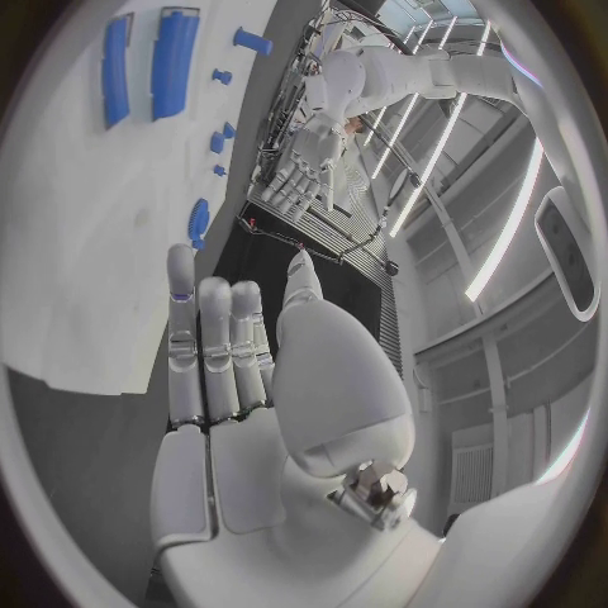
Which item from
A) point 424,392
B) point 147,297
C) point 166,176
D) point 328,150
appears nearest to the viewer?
point 166,176

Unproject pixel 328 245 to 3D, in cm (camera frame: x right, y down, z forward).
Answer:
(21.6, -33.6, 118.9)

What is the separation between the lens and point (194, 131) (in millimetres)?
137

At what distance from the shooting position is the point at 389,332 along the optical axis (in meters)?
1.55

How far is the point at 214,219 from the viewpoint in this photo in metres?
0.41

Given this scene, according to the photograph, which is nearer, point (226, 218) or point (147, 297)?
point (147, 297)

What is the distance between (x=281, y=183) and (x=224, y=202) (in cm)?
25.3

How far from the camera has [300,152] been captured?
0.889ft

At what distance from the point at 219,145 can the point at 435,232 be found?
362.8 centimetres

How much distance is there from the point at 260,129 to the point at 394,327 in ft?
5.79

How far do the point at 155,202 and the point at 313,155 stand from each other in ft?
0.87

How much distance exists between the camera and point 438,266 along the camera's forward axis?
92.24 inches

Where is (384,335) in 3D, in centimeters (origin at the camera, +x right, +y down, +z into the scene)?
(81.6, 24.1, 149.5)

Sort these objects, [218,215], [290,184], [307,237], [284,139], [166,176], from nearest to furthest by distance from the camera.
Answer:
[166,176] < [290,184] < [218,215] < [284,139] < [307,237]

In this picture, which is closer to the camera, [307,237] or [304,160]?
[304,160]

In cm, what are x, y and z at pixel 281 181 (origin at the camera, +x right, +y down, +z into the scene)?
(-3.1, -18.3, 28.9)

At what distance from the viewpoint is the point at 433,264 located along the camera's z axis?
244.7cm

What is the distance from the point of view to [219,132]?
19.4 centimetres

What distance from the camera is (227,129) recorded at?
0.659 ft

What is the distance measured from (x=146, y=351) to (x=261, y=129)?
0.64m

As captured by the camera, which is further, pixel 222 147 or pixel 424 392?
pixel 424 392

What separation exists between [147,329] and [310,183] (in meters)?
0.34

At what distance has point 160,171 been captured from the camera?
11.5 cm
